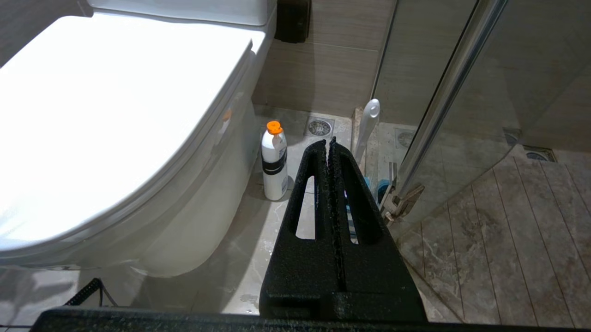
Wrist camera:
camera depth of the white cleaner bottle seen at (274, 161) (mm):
690
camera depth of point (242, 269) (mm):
696
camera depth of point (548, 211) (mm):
726
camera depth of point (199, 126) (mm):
408
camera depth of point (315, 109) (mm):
1023
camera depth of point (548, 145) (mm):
868
